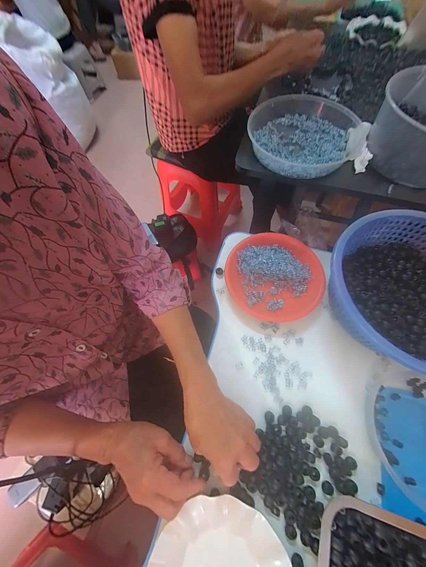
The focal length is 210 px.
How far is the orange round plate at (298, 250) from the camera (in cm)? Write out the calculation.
Edge pixels: (224, 278), (325, 278)
Actual size: about 20.7 cm
Size in the image = 325 - 224 = 101 px
Distance from the camera = focal length * actual size / size in the image = 210 * 20.7 / 101 = 43.0 cm
